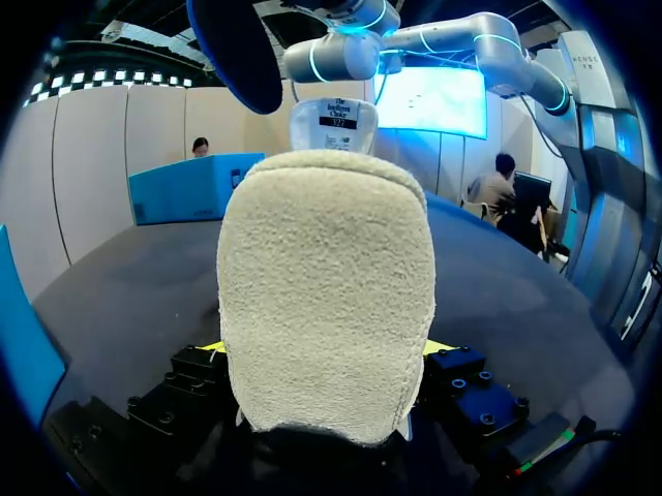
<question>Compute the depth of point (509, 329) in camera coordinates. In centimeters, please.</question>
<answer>14.2 centimeters</answer>
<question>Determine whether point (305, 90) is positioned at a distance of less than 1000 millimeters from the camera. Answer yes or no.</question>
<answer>no</answer>
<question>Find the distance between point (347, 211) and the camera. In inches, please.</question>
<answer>1.8 inches</answer>
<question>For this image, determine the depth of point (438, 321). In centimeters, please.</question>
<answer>16.4 centimeters</answer>
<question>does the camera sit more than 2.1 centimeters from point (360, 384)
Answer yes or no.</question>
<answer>yes</answer>
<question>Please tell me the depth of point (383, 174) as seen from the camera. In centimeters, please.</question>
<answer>4.8 centimeters</answer>
